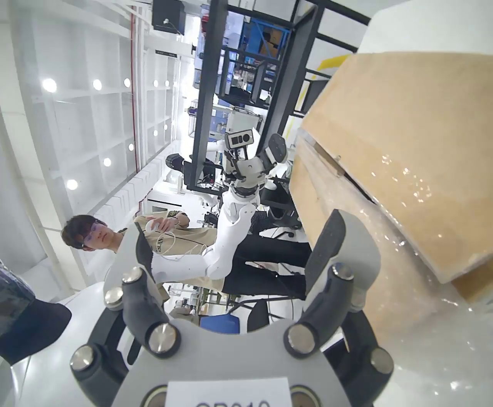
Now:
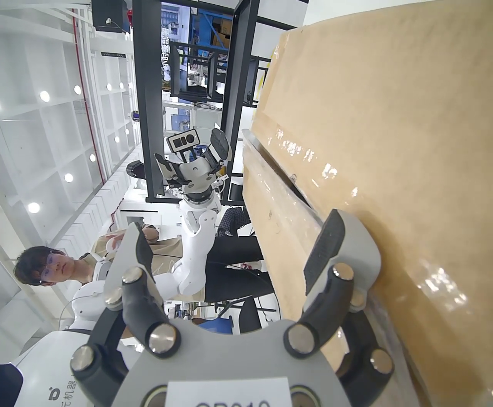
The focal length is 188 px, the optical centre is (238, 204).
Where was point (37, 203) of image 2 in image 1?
[75, 181]
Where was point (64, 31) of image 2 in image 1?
[122, 26]
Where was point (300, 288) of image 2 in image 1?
hidden
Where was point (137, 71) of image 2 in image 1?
[202, 71]
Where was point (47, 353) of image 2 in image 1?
[97, 300]
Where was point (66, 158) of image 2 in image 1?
[107, 143]
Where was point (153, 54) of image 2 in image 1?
[216, 58]
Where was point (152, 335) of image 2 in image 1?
on the gripper
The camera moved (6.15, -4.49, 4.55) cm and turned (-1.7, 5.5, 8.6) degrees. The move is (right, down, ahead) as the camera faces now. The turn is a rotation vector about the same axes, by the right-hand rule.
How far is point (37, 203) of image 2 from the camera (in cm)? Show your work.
In image 1: (75, 181)
Lens distortion: too large to triangulate
Estimated depth ~ 337.9 cm
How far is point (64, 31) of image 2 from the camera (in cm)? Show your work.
In image 1: (122, 26)
Lens distortion: too large to triangulate
Estimated depth ~ 330.0 cm
